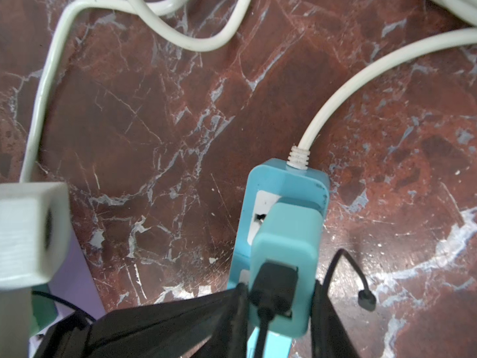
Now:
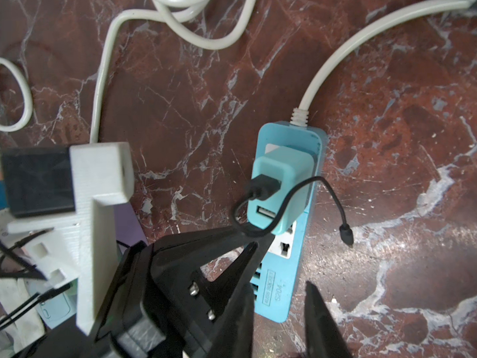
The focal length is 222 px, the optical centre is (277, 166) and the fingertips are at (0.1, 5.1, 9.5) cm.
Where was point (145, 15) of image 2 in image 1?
[110, 4]
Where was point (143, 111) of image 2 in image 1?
[101, 120]
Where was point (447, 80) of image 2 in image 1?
[475, 110]
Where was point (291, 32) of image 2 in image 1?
[292, 40]
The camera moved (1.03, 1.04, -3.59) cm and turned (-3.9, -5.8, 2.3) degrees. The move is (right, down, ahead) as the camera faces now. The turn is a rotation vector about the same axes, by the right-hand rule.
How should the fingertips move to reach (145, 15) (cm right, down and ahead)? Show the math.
In image 1: (110, 4)
Lens distortion: small, but non-square pixels can throw off triangulation
Depth ≈ 20.7 cm
Right of the camera ≈ -12.4 cm
Down from the camera ≈ -13.2 cm
From the fingertips = (right, down, depth) - fingertips = (-12.4, -13.2, 20.7) - (0.1, 5.1, 9.5) = (-12.5, -18.3, 11.2) cm
Would closing now pinch that exact spot? no
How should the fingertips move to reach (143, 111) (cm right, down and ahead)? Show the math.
In image 1: (101, 120)
Lens distortion: small
Without the rotation = (101, 120) rotated by (3.9, 5.8, -2.3) degrees = (131, 114)
Parallax in x = 131 - 143 = -12 px
Pixels from centre = 131 - 277 = -146 px
Depth = (focal length × move right - pixels from centre × move ahead) / parallax = (222 × 1.03 - (-146) × (-3.59)) / (-12) = (228.66 - 524.14) / (-12) = -295.48 / (-12) = 24.6 cm
Right of the camera ≈ -14.8 cm
Down from the camera ≈ -5.7 cm
From the fingertips = (right, down, depth) - fingertips = (-14.8, -5.7, 24.6) - (0.1, 5.1, 9.5) = (-14.9, -10.8, 15.1) cm
Would closing now pinch that exact spot? no
